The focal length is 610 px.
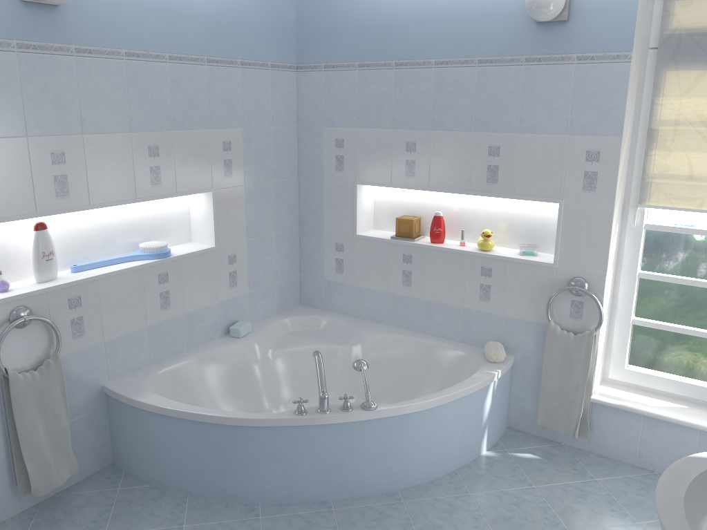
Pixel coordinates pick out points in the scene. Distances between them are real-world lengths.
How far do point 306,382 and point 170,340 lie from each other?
870mm

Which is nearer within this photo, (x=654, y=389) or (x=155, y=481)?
(x=155, y=481)

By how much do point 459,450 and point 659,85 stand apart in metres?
2.03

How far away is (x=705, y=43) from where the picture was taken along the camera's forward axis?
2.77 metres

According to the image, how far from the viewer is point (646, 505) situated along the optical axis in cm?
287

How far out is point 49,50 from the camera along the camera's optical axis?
2582 mm

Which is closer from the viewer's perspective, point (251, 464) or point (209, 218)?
point (251, 464)

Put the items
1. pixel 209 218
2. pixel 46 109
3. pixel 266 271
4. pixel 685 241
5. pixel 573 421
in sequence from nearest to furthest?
pixel 46 109
pixel 685 241
pixel 573 421
pixel 209 218
pixel 266 271

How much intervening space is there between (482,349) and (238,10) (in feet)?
7.72

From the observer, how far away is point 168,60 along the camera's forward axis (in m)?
3.08

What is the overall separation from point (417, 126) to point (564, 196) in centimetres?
91

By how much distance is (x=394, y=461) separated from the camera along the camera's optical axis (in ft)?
9.59

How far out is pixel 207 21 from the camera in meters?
3.25

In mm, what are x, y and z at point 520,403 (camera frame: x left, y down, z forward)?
(-946, 789, 3481)

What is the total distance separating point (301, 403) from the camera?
108 inches

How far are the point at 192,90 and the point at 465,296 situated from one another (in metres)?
1.88

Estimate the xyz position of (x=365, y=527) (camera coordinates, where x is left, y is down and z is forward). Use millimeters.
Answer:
(-55, 1159, 2705)

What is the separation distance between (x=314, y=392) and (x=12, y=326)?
5.75 feet

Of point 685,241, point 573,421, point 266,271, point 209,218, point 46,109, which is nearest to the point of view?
point 46,109

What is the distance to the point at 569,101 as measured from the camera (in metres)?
2.99

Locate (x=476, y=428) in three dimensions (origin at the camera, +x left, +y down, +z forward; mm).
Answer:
(-639, 851, 3186)

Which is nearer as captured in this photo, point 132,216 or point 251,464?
point 251,464

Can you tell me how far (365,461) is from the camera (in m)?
2.87
